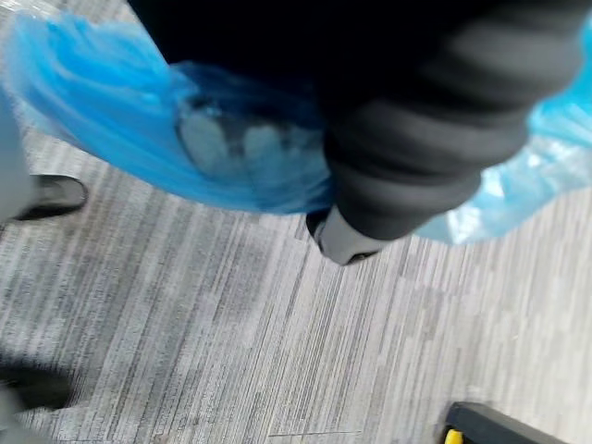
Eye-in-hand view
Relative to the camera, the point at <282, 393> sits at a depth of 66.2cm.
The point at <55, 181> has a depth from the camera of 43.9cm.
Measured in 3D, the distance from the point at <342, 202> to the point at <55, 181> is 54.4cm.
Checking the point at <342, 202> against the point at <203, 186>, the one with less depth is the point at <342, 202>.
